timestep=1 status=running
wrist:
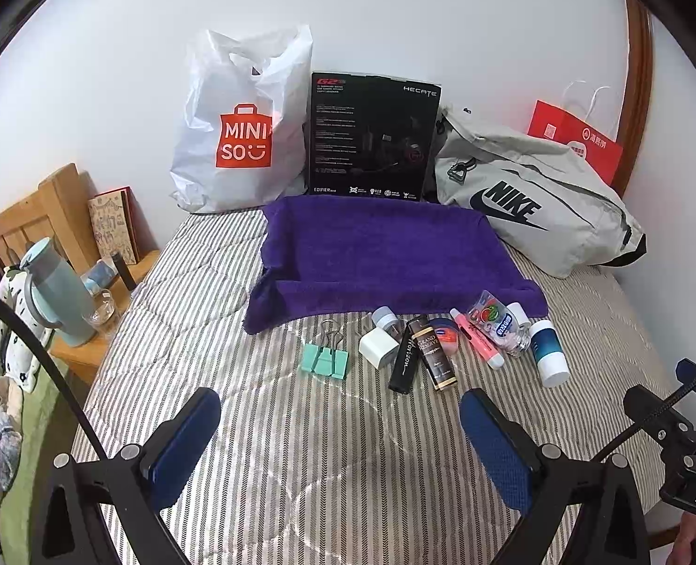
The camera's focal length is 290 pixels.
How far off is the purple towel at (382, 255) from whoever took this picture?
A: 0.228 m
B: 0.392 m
B: 0.392 m
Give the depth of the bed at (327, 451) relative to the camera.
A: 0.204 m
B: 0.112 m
A: 0.204 m
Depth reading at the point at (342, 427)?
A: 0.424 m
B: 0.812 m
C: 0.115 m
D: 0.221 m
D: 0.221 m
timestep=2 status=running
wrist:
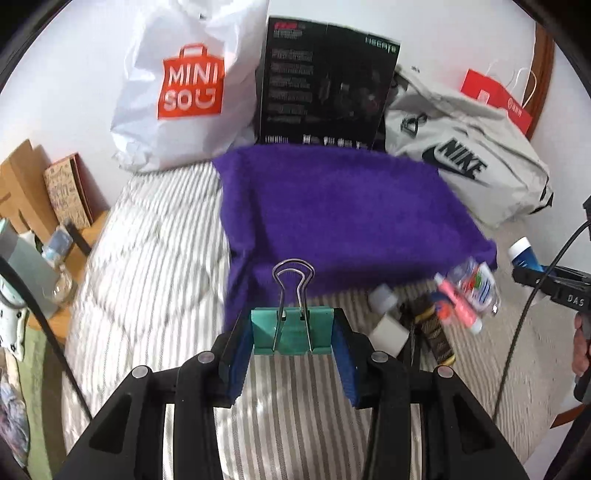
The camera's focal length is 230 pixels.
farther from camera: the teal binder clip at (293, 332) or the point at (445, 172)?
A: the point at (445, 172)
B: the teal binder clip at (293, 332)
A: the point at (445, 172)
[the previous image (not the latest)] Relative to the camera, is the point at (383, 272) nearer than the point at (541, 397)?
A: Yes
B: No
B: No
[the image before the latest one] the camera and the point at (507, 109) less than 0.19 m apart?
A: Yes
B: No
B: No
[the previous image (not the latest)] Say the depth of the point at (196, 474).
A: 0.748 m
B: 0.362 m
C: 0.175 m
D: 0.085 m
C: 0.175 m
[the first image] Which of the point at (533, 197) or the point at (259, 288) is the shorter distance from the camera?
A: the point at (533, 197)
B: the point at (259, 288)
B: the point at (259, 288)
